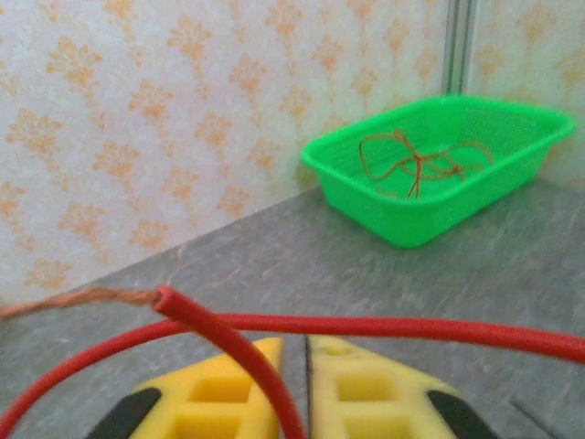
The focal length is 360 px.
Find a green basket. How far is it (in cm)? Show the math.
Location: (518, 133)
Endpoints: (332, 206), (562, 114)
Apparent span = √((562 − 332)² + (206 − 114)²) = 248 px
Physical span ≈ 37.4 cm
Distance = focal length × physical span / apparent span = 360 × 37.4 / 248 = 54.3 cm
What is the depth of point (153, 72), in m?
0.46
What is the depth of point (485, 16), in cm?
62.4
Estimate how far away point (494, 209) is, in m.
0.53
